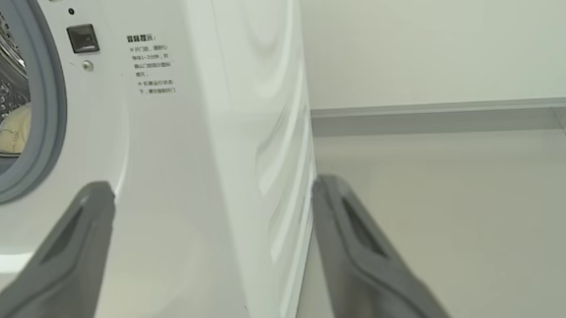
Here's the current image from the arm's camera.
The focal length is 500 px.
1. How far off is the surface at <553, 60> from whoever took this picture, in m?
It's about 0.973 meters away.
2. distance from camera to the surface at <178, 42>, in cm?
I'd estimate 33.1 centimeters.
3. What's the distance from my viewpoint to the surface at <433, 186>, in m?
0.942 meters or so.
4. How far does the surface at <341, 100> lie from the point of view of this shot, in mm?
The surface at <341, 100> sits about 1061 millimeters away.
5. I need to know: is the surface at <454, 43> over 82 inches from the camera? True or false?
False.
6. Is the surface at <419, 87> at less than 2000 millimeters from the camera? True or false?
True.
